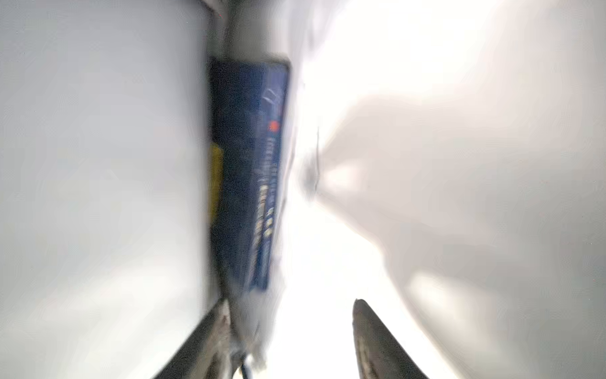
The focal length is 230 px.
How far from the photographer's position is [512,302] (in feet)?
0.325

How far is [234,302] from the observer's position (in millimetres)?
226

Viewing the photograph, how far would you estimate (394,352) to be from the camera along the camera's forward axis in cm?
6.9

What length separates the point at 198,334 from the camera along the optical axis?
0.236 feet

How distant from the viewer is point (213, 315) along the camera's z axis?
80 millimetres

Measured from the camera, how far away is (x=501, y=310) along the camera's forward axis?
0.336 feet

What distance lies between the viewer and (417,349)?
0.132m

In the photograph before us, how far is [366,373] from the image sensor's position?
3.46 inches
